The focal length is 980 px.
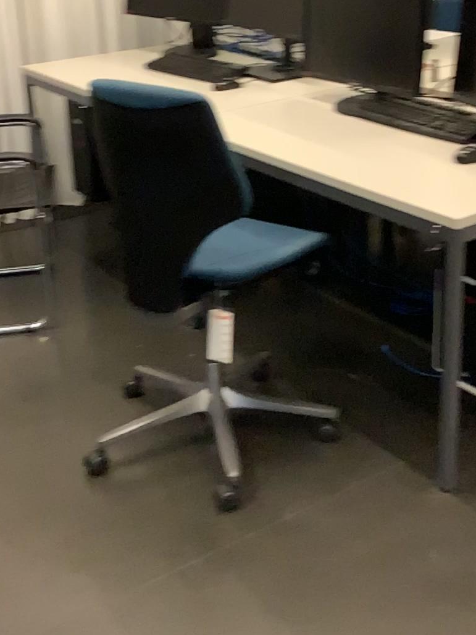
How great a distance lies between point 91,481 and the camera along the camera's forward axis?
259 centimetres

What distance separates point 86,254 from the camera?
13.3 ft

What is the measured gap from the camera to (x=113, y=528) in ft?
7.94

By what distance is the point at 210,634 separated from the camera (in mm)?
2097

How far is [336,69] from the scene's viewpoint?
320 cm

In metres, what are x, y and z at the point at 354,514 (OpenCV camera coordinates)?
(0.28, 0.48, 2.45)

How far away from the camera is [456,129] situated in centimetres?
282

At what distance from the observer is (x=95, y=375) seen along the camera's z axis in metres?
3.12

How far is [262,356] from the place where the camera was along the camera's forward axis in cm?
291

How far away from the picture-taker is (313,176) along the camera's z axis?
2.60 m

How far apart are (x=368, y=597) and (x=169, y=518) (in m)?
0.53

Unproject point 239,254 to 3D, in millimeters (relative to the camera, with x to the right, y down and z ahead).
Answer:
(3, -157, 2448)

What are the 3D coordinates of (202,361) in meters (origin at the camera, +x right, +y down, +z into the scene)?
(-0.11, 0.13, 3.10)
